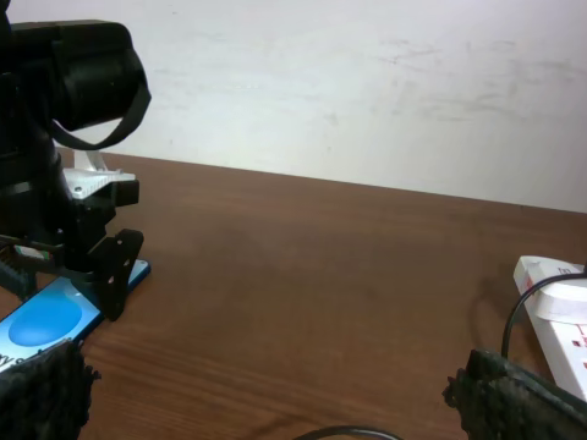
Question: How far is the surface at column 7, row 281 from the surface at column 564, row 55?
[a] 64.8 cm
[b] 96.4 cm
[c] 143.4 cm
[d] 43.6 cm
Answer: [a]

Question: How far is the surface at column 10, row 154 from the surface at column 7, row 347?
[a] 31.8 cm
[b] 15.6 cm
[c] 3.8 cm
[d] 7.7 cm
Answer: [b]

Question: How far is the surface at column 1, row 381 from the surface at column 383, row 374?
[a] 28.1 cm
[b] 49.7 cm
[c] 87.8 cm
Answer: [a]

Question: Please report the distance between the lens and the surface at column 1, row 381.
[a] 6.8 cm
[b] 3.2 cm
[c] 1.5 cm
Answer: [a]

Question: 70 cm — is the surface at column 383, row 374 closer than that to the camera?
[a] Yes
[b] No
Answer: [a]

